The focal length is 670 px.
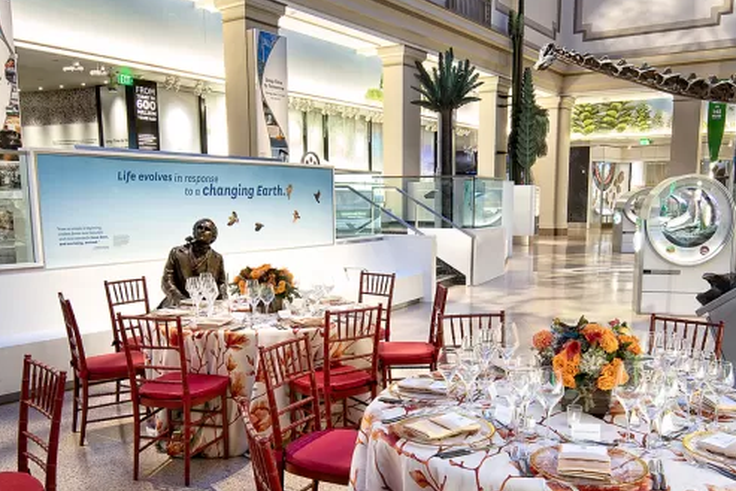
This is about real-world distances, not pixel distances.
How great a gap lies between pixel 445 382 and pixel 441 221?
841 cm

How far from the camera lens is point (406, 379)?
267cm

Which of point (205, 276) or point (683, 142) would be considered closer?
point (205, 276)

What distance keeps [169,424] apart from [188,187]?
10.4 ft

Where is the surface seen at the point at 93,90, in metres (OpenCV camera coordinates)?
(-4.90, -2.68, 12.68)

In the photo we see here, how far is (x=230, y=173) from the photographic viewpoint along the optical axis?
23.6 feet

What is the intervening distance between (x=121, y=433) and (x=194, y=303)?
1.02 meters

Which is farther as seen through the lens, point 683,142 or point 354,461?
point 683,142

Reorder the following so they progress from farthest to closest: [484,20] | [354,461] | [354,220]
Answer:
[484,20]
[354,220]
[354,461]

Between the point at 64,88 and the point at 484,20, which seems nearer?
the point at 64,88

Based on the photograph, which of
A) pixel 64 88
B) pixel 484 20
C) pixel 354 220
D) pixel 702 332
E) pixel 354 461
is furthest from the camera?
pixel 484 20

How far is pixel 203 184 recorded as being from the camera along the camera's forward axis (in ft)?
22.6

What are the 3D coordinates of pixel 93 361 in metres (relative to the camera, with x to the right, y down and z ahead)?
(-1.87, 0.83, 4.64)

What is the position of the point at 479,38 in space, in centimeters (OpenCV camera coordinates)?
(254, -448, 1534)

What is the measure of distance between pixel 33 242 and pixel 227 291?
1.79 metres

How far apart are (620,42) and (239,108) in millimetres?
12456

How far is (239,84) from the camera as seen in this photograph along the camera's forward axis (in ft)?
32.9

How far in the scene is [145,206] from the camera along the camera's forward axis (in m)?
6.36

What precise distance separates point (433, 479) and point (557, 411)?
0.60m

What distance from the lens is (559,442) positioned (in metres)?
2.03

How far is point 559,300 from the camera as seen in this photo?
9.26 m

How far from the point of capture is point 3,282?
5459mm

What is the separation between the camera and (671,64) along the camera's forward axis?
17668 millimetres
